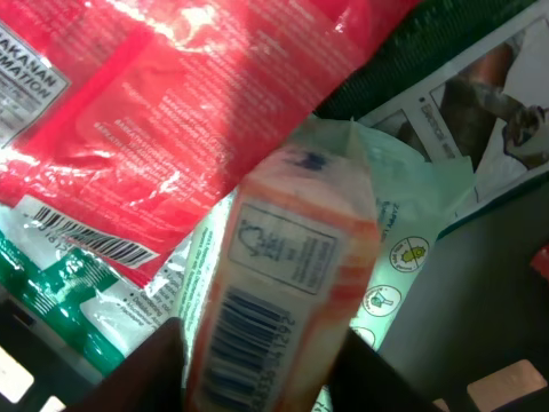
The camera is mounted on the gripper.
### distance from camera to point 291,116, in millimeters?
Estimated at 95 millimeters.

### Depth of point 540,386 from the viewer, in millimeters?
Close to 143 millimeters.

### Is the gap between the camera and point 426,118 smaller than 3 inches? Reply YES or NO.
NO

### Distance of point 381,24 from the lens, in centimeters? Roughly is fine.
Around 9 centimeters.

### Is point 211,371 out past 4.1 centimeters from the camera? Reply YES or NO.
YES

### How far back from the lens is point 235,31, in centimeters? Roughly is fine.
Depth: 9 centimeters.

